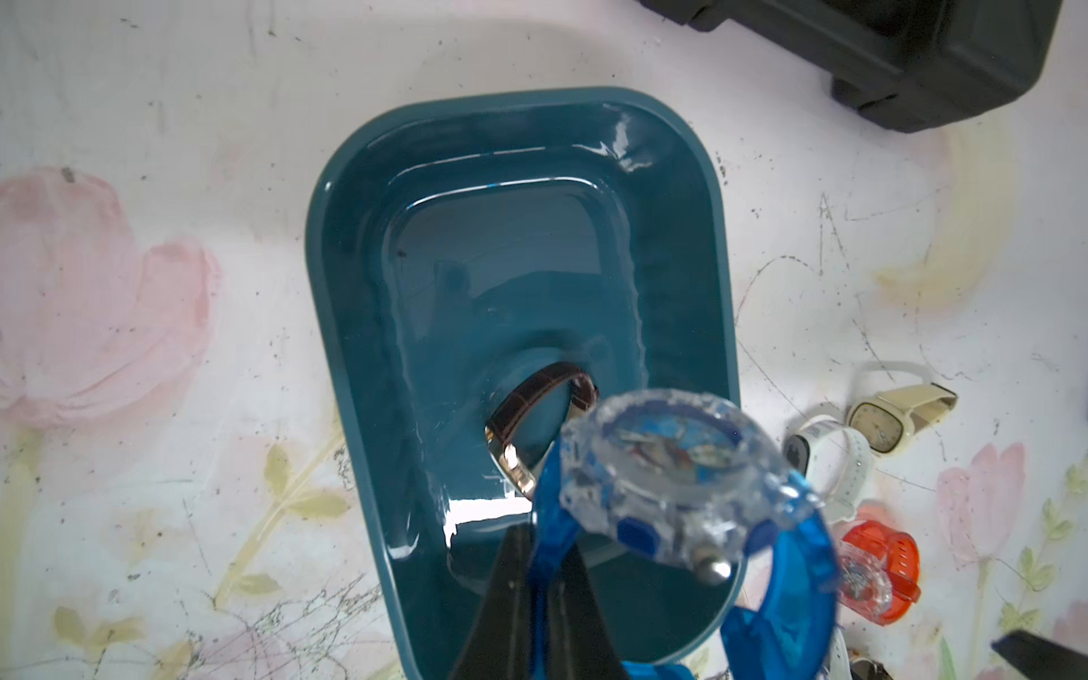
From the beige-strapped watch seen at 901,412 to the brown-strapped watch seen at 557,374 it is 23.0 cm.
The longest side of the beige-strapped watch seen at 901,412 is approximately 6.4 cm.
